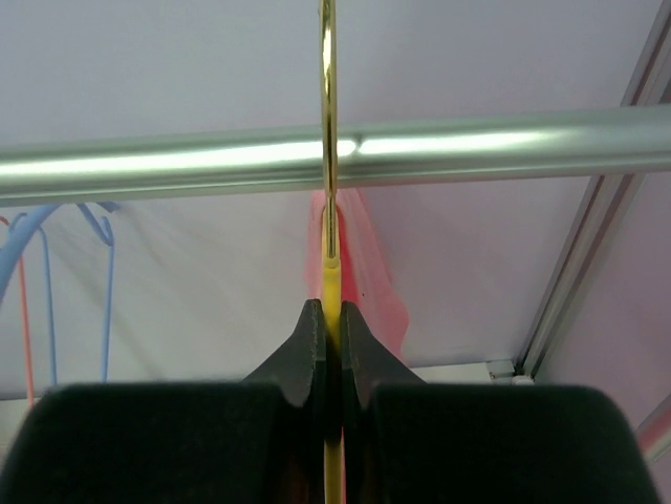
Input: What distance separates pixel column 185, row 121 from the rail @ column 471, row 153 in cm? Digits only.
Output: 29.3
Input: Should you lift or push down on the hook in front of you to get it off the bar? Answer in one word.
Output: Lift
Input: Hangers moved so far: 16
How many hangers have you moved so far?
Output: 16 hangers
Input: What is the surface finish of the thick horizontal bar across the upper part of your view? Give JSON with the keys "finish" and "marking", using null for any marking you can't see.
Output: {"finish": "smooth and shiny", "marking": null}
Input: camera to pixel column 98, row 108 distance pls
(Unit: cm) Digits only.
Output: 33.2
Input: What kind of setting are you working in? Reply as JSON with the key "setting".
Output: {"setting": "a clothes-hanging area with a horizontal rail in front of a pale, plain panel"}
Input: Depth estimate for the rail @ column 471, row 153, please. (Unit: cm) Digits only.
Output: 11.8
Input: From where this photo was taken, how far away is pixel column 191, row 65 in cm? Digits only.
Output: 31.2
